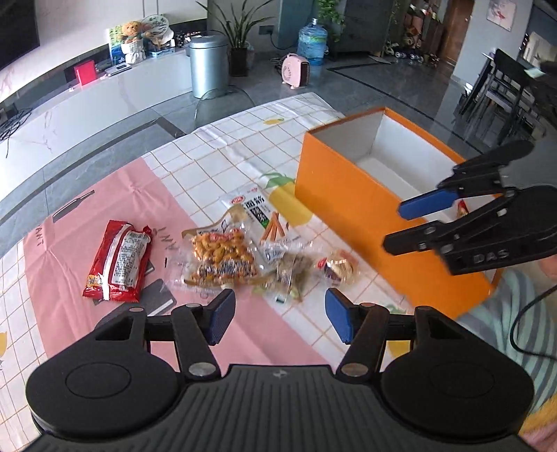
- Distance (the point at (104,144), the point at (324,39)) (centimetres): 199.5
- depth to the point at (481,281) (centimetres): 19.8
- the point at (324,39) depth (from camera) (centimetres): 184.1
